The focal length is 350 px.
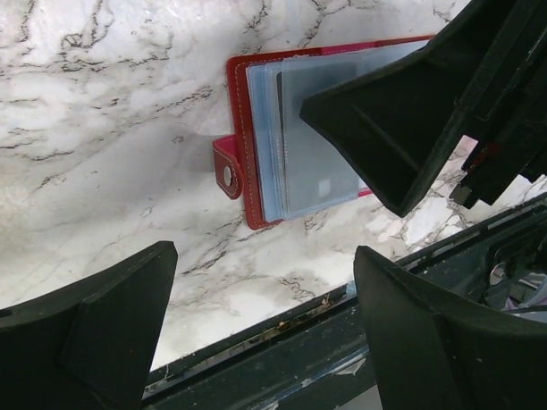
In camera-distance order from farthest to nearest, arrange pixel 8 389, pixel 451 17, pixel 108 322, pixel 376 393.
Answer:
pixel 376 393, pixel 451 17, pixel 108 322, pixel 8 389

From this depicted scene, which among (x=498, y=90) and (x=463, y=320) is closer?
(x=463, y=320)

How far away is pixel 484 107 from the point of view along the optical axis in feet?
0.36

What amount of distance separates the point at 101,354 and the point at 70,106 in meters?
0.12

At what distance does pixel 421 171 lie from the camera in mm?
134

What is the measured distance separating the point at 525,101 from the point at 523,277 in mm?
398

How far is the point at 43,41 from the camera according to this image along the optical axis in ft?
0.49

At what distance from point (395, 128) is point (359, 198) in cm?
12.1

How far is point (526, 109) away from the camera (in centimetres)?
11.8

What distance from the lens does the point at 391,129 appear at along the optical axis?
151 mm

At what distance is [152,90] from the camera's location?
0.17 meters

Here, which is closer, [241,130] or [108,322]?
[108,322]

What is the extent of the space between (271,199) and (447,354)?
0.16m

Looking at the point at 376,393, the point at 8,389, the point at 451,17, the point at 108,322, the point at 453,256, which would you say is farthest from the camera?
the point at 376,393

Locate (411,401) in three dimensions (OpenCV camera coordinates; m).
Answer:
(0.033, 0.047, 0.082)

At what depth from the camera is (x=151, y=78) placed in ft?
0.57

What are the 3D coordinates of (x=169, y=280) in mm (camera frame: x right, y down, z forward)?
(-42, 30, 141)

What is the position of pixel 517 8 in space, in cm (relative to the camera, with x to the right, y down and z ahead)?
(6.5, -5.3, 9.3)

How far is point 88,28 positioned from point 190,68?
0.156 feet

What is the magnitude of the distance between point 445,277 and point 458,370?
13.30 inches

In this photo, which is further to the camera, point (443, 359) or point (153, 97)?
point (153, 97)

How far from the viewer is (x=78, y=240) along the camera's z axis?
0.18 m

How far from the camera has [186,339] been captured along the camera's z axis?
24.0 centimetres
